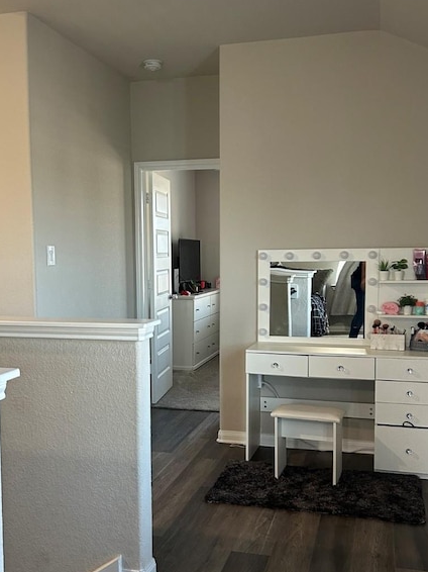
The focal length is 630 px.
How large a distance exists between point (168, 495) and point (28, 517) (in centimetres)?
94

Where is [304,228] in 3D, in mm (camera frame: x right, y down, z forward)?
(582, -365, 4119)

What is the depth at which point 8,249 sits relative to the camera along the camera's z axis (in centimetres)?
366

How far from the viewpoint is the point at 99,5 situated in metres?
3.49

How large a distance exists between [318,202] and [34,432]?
7.81 feet

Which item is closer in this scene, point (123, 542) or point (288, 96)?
point (123, 542)

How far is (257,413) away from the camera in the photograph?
13.5 ft

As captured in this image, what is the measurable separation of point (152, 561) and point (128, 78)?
12.0 ft

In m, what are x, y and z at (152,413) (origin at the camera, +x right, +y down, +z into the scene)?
(-0.49, 1.03, 5.02)

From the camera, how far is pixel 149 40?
4048 mm

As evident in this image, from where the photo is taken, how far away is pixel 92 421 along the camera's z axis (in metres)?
2.44

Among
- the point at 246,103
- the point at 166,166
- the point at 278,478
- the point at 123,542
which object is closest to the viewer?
the point at 123,542

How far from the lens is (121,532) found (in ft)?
7.97

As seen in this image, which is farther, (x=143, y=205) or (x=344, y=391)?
(x=143, y=205)

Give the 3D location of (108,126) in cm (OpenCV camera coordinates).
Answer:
(-77, -116, 465)

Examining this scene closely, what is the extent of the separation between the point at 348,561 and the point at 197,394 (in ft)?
10.2

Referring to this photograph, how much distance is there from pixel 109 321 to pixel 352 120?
7.77ft

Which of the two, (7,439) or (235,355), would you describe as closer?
(7,439)

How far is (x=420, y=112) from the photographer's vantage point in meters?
3.90

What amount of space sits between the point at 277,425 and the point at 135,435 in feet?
4.48

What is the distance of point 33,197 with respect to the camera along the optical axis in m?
3.64

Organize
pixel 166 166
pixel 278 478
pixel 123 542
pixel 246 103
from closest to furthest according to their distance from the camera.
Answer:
1. pixel 123 542
2. pixel 278 478
3. pixel 246 103
4. pixel 166 166

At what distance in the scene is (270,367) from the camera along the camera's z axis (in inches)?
151
